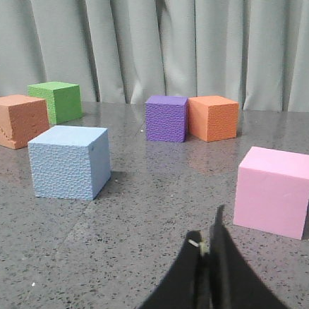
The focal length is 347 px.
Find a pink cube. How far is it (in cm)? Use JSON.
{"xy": [274, 190], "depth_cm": 29.8}
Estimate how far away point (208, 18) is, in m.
0.70
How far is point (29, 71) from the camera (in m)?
0.76
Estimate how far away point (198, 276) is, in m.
0.09
